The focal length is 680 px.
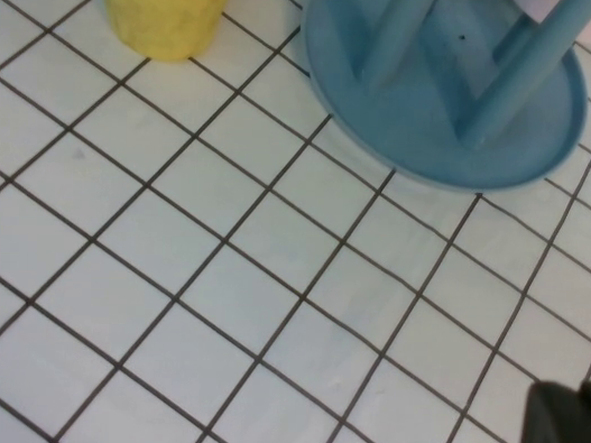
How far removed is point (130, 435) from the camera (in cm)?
29.1

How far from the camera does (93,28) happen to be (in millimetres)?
381

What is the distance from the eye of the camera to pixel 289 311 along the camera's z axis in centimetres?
33.4

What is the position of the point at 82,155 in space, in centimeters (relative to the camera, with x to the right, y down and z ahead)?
(-10.7, -3.3, 34.5)

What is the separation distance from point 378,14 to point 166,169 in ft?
0.589

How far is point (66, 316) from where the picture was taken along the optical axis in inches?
12.09

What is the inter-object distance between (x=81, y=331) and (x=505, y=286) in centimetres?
22.1

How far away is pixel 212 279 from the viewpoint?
33.2 centimetres

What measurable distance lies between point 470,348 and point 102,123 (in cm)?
22.2

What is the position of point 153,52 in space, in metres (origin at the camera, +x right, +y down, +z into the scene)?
(-0.077, -0.092, 0.377)

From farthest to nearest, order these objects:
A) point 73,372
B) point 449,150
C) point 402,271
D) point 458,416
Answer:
point 449,150 > point 402,271 > point 458,416 > point 73,372

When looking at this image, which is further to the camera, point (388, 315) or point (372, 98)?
point (372, 98)

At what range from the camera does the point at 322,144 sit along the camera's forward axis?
1.262ft

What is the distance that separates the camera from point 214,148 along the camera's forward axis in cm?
36.6

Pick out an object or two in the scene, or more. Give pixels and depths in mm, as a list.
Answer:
- stand (441,101): 420 mm

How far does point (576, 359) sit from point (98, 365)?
24.6 centimetres

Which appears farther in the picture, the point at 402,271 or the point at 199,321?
the point at 402,271

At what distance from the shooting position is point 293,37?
0.415 m
